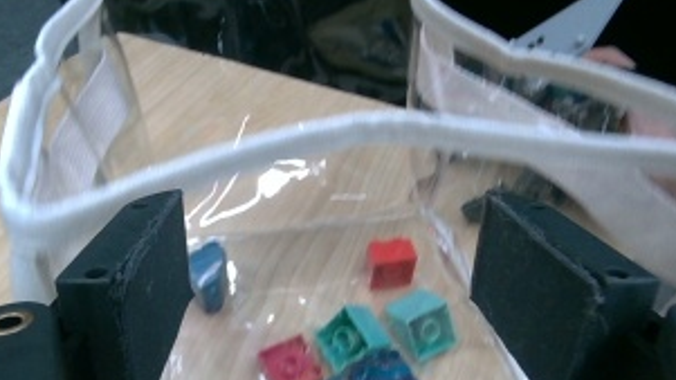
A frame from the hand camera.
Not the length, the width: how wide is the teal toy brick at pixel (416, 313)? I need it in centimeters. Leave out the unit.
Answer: 3.7
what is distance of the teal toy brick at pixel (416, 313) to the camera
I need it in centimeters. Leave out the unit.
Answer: 30.8
